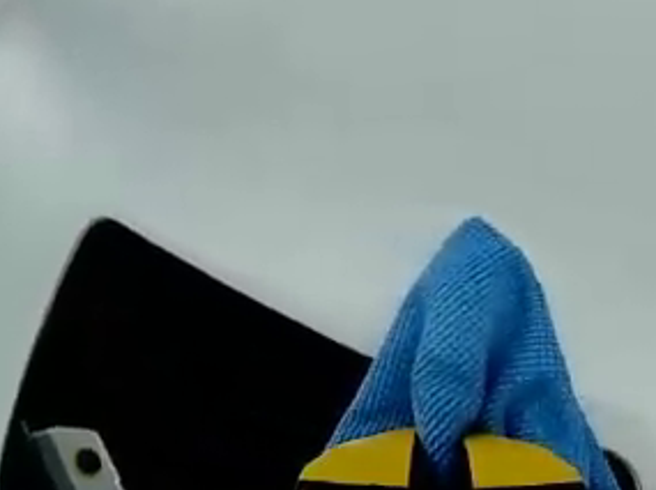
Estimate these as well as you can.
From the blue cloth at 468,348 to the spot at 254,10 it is 190 mm.
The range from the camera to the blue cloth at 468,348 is 101 mm.
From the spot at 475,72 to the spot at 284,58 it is 82 mm.
